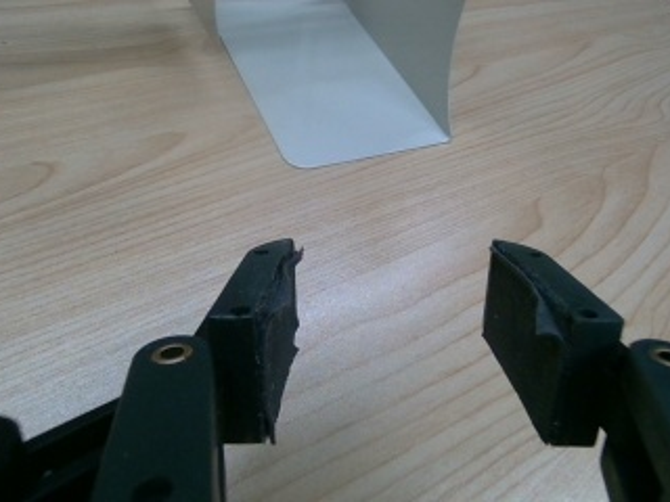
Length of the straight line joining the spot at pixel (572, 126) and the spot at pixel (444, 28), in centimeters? 10.1
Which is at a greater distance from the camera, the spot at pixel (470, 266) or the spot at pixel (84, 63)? spot at pixel (84, 63)
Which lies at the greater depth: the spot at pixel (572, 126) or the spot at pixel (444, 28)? spot at pixel (572, 126)
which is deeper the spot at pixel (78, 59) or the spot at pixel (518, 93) spot at pixel (518, 93)
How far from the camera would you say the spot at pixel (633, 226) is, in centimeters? 21.2
